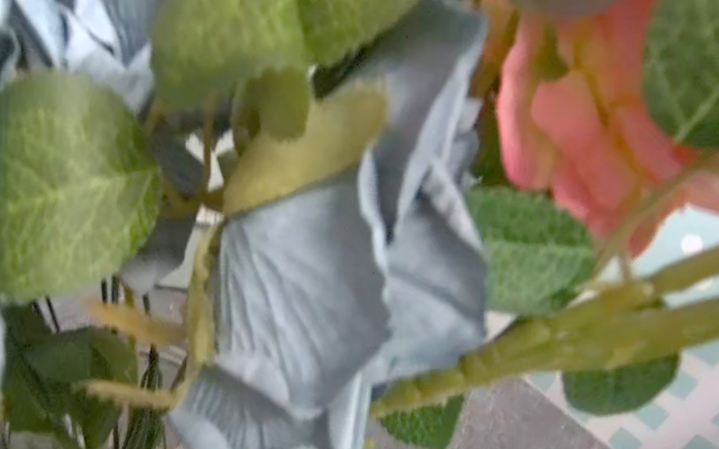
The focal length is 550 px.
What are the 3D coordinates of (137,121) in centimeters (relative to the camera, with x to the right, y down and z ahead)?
(-3.7, -1.6, 8.7)

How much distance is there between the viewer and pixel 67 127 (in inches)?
3.10

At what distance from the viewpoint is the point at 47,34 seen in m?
0.092

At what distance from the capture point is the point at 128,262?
94 mm

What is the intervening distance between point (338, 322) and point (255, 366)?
0.048ft

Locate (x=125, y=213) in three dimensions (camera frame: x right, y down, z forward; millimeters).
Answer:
(-38, -2, 84)

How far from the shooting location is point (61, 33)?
3.70 inches

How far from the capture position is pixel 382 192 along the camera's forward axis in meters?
0.070

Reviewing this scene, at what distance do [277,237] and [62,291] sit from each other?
0.036 m

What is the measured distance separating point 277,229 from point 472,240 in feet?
0.084

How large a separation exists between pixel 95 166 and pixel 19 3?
0.111 ft

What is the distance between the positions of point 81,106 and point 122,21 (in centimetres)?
3.2

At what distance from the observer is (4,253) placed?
77mm

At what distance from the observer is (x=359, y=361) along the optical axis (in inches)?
2.81

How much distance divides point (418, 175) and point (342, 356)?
24 millimetres

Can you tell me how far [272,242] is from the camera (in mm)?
77

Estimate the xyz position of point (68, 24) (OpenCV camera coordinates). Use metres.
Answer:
(-0.052, -0.033, 0.095)

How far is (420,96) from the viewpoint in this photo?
0.232 ft
